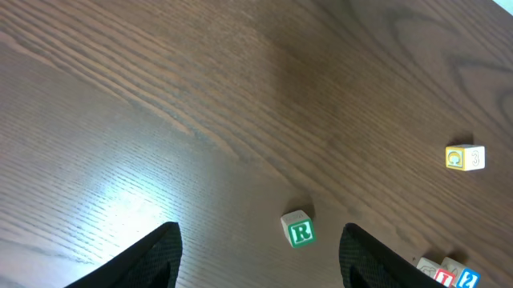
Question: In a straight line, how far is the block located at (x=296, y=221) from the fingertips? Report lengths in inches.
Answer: 8.7 in

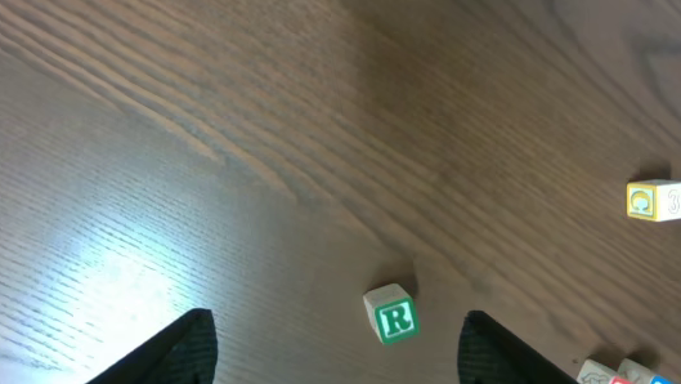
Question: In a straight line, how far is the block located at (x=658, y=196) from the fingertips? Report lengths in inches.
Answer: 14.1 in

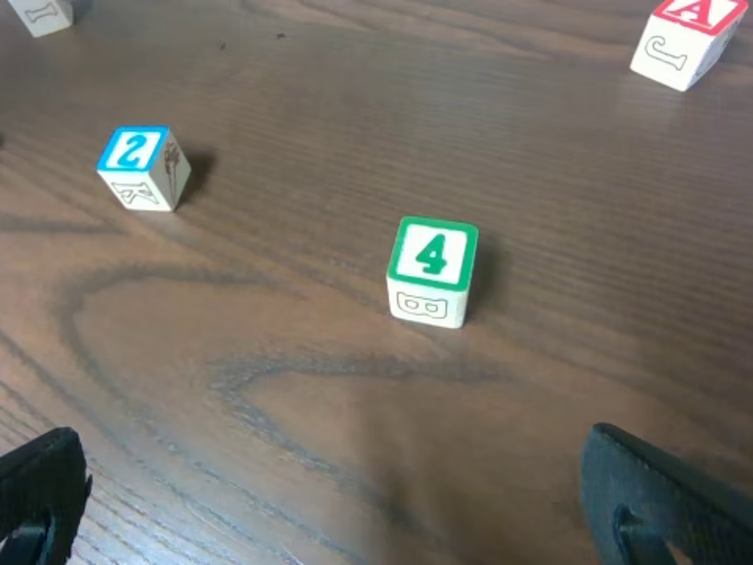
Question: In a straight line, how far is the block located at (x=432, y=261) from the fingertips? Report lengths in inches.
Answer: 4.3 in

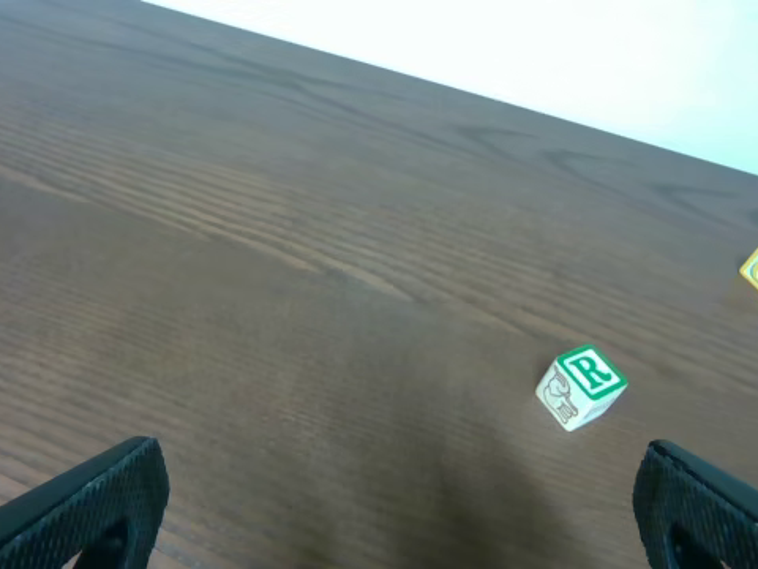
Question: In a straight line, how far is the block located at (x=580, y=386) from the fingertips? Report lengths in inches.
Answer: 7.6 in

